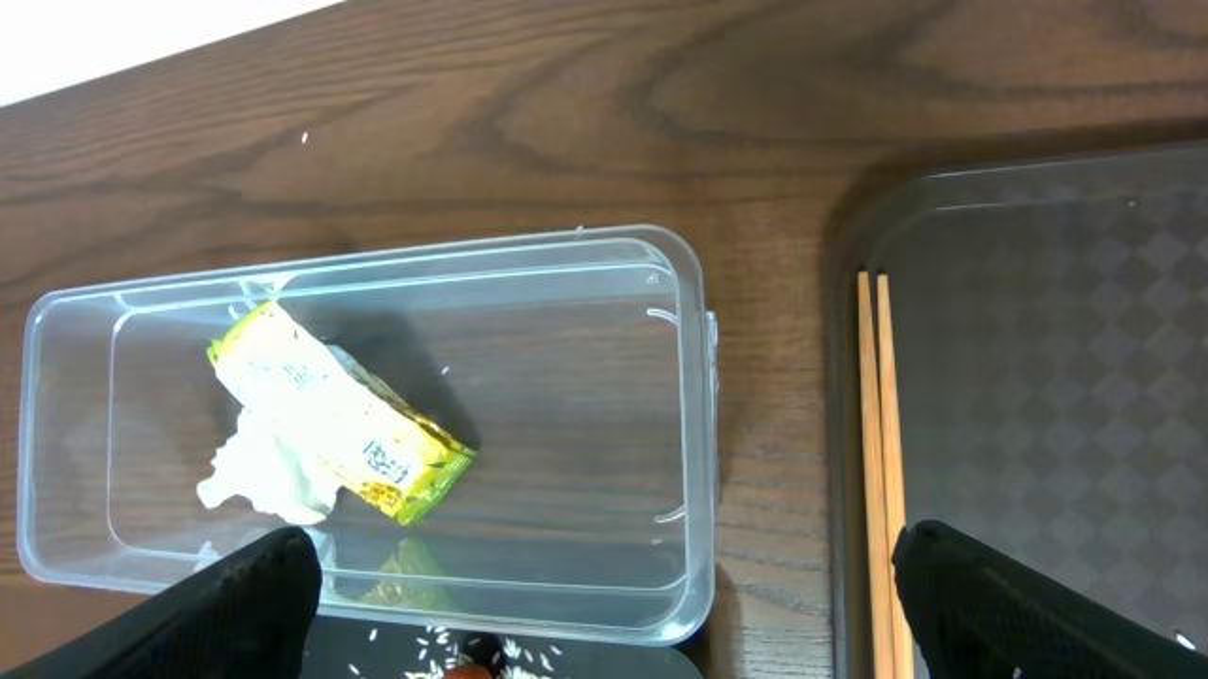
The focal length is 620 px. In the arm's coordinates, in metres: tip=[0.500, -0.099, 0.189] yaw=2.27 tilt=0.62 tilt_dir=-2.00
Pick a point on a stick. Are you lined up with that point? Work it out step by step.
Stick: at (891, 425)
Where the gripper would land if lowered straight down: (695, 481)
Offset right in the picture ≈ 0.069 m
Offset up in the picture ≈ 0.015 m
Picture right, in the arm's axes = (cos(yaw), sin(yaw)) = (cos(2.27), sin(2.27)) = (-0.644, 0.765)
Picture up, in the arm's axes = (-sin(yaw), cos(yaw)) = (-0.765, -0.644)
Move = offset right × picture right + offset up × picture up = 0.069 × (-0.644, 0.765) + 0.015 × (-0.765, -0.644) = (-0.056, 0.043) m
Target = tip + move = (0.500, -0.099) + (-0.056, 0.043) = (0.444, -0.056) m
Length of the move = √((-0.056)² + 0.043²) = 0.071 m
Lined up (within 0.02 m)? 0.071 ≥ 0.02, so no
